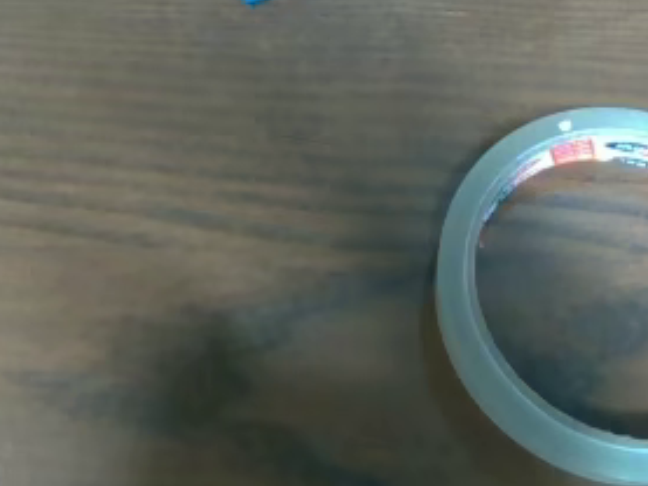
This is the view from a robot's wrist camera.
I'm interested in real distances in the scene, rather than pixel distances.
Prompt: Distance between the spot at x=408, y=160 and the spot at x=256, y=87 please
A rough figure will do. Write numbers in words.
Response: five centimetres

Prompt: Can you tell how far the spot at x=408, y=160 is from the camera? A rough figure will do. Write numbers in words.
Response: twenty-one centimetres

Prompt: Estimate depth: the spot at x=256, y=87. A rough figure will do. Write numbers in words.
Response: twenty-two centimetres

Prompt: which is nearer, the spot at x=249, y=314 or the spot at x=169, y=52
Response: the spot at x=249, y=314

